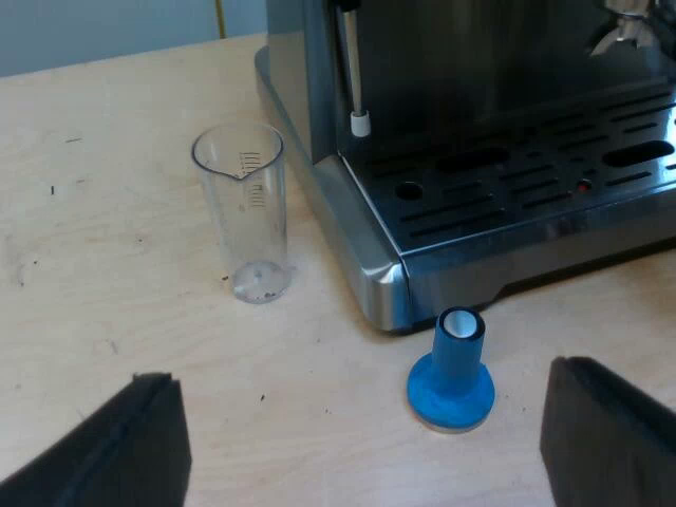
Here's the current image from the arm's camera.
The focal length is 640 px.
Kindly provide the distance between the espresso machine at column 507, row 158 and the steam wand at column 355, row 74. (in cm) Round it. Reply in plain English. The distance from the espresso machine at column 507, row 158 to the steam wand at column 355, row 74 is 13 cm.
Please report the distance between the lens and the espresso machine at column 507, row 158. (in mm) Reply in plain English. Along the camera's viewing axis, the espresso machine at column 507, row 158 is 457 mm out.
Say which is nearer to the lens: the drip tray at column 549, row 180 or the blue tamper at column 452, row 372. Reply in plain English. Of the drip tray at column 549, row 180 and the blue tamper at column 452, row 372, the camera is closer to the blue tamper.
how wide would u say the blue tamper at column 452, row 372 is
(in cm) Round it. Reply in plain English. A gripper closing on the blue tamper at column 452, row 372 needs an opening of about 4 cm.
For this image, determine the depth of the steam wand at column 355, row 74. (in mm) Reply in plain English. In this image, the depth of the steam wand at column 355, row 74 is roughly 402 mm.
